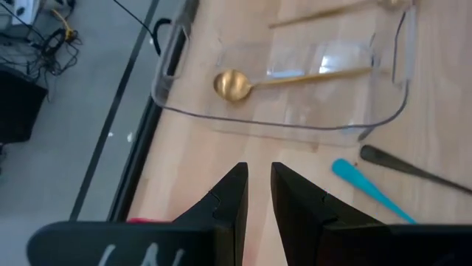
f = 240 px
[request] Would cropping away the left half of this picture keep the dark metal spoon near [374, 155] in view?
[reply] yes
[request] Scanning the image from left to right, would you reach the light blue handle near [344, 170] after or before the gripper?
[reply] after
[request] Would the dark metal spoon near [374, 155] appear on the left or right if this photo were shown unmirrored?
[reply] right
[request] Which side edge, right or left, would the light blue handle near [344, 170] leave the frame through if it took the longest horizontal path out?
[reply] left
